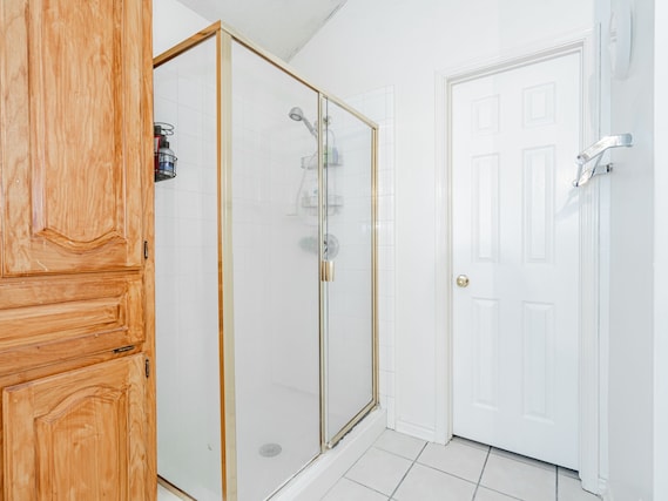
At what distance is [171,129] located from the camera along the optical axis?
4.26ft

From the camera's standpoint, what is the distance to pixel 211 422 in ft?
3.96

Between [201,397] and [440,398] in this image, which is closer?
[201,397]

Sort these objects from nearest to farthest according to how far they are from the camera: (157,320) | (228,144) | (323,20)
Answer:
(228,144) → (157,320) → (323,20)

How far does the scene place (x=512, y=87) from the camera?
5.84 ft

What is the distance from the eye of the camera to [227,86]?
1139 millimetres

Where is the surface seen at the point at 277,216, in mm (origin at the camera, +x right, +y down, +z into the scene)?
(-232, -140, 1409)

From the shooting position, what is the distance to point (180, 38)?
1751 mm

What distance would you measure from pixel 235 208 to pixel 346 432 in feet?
4.35

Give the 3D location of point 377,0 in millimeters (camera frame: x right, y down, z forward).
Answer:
(257, -1484, 2047)

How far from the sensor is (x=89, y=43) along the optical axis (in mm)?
817

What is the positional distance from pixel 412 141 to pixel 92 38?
1543 millimetres

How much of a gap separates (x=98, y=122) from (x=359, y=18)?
1854mm

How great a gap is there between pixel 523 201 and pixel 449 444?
136cm

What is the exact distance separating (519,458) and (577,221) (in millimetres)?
1222

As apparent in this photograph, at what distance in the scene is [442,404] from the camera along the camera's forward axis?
6.21ft

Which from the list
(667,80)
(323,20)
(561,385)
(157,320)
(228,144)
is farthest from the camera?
(323,20)

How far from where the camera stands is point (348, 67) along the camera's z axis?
85.9 inches

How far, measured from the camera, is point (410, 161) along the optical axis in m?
1.98

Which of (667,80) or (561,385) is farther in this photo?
(561,385)

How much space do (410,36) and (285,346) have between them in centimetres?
181

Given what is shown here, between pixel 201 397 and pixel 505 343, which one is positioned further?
pixel 505 343

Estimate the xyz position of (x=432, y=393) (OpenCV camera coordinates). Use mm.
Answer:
(547, 796, 1921)
